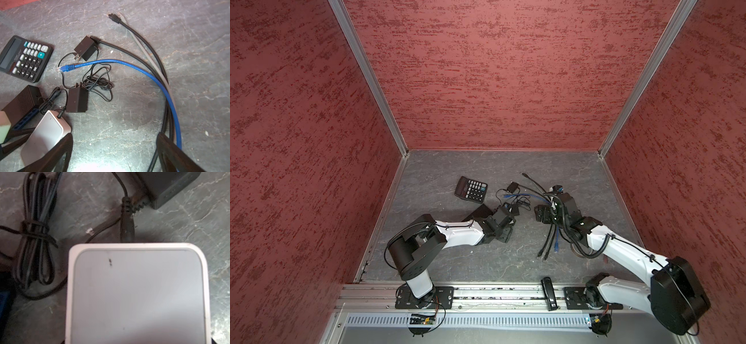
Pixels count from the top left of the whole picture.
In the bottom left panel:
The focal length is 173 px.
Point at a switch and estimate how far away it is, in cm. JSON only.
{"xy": [136, 324], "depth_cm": 8.4}
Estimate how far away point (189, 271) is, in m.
0.087
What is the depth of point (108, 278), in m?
0.086
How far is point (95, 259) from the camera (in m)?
0.087
